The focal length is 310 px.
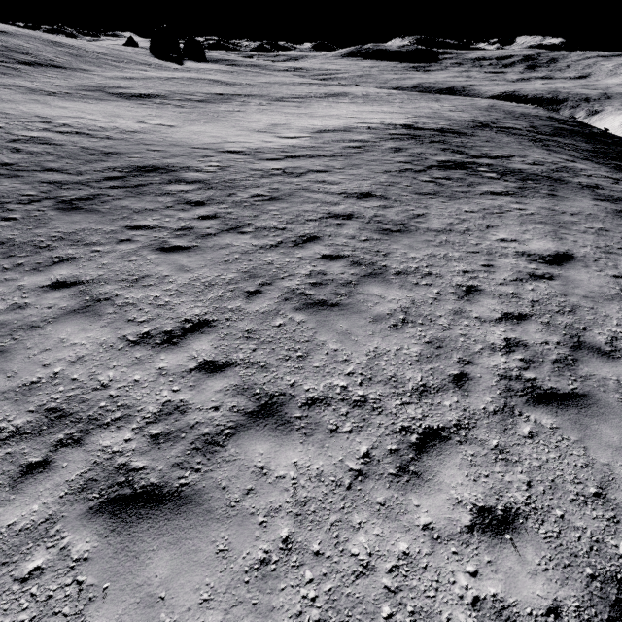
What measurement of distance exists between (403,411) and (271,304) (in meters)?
3.14

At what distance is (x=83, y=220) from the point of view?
863 cm

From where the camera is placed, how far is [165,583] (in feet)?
9.52

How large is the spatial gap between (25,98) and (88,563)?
29.8 m

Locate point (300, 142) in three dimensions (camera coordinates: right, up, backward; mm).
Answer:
(-569, 9404, -17344)

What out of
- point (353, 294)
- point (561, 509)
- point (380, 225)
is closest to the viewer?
point (561, 509)

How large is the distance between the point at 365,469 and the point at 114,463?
9.92 feet

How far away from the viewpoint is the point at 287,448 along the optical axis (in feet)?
13.0

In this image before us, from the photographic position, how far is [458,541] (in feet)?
10.7

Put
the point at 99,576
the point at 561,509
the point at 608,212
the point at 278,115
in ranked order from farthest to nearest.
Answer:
the point at 278,115
the point at 608,212
the point at 561,509
the point at 99,576

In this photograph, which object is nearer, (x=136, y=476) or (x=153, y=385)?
(x=136, y=476)

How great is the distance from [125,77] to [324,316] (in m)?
44.3

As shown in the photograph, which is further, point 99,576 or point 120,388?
point 120,388

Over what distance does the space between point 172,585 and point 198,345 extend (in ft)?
10.2

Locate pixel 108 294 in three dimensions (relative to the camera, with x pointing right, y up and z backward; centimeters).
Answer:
(-403, 32, -619)

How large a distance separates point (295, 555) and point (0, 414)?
4247 millimetres

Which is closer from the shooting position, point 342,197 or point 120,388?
point 120,388

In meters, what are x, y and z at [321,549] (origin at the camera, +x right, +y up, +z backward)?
(0.10, -2.42, -3.15)

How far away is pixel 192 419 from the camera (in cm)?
420

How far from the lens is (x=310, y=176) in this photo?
41.6 feet

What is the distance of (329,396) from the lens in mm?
4590

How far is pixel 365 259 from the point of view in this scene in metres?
7.70

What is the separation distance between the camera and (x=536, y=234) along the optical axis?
9.59 meters
